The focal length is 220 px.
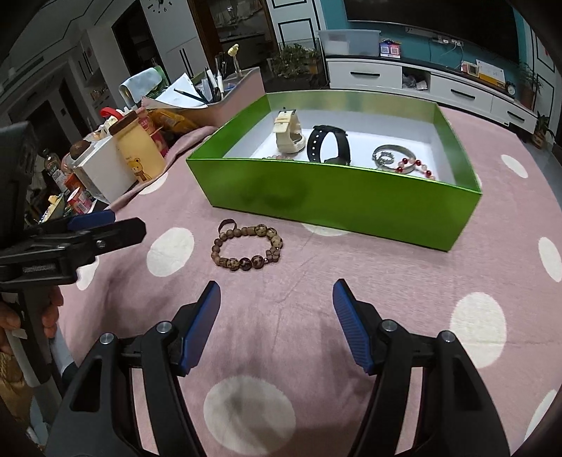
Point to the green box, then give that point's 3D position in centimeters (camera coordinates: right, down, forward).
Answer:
(337, 197), at (4.8, -2.5, 16.9)

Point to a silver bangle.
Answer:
[389,156]

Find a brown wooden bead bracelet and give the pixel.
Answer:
(247, 247)

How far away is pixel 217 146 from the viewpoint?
0.249 meters

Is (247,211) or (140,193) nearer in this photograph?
(247,211)

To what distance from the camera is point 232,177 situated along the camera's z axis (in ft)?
0.662

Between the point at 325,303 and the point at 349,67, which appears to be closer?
the point at 325,303

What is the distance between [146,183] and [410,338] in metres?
0.432

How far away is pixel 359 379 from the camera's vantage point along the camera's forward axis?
116 millimetres

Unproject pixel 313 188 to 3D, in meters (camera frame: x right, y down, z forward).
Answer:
(0.029, -0.032, 0.173)

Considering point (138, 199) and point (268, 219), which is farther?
point (138, 199)

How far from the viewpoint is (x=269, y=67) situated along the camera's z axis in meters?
3.030

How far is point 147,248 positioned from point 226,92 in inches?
14.67

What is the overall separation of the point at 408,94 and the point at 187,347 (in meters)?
1.914

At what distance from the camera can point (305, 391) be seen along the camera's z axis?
120 mm

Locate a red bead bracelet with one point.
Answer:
(416,167)

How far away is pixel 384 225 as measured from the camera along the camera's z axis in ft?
0.559

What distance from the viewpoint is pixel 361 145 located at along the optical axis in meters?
0.282

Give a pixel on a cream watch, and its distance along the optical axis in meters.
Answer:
[288, 132], 0.257 meters

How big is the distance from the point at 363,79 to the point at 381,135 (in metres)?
1.531

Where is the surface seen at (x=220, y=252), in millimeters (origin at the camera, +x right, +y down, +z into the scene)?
(-59, 25, 215)

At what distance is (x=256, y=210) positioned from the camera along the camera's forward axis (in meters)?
0.228

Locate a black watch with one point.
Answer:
(328, 144)
